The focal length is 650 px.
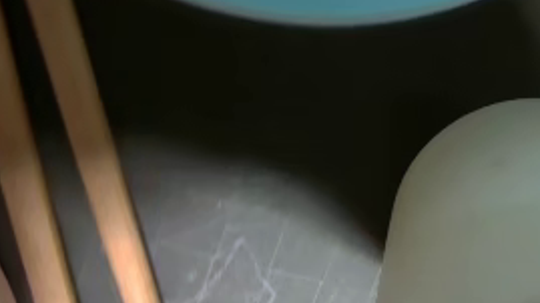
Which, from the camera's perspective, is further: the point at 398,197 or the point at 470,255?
the point at 398,197

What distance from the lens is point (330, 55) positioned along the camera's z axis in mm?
135

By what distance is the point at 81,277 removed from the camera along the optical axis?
139 millimetres

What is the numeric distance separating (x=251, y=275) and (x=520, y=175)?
0.069 m

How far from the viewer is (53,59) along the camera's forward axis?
0.412 ft

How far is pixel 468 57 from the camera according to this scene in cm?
13.9

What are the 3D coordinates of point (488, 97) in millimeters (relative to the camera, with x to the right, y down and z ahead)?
(49, -12, 142)

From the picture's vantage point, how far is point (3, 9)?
0.125 metres

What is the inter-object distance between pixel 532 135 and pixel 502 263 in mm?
48

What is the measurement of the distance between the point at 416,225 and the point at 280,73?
0.045 metres

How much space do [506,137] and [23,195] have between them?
91 millimetres

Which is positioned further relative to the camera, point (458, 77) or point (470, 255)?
point (458, 77)

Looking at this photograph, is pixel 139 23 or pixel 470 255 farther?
pixel 139 23

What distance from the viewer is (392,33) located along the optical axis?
5.32 inches

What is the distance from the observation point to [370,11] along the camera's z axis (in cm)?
8.5

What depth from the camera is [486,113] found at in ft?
0.454

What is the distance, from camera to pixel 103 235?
0.443ft

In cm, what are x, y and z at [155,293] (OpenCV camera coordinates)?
(-2.3, 3.0, 14.2)

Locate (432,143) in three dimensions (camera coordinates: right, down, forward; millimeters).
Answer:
(36, -2, 140)

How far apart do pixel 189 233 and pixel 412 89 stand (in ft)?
0.186
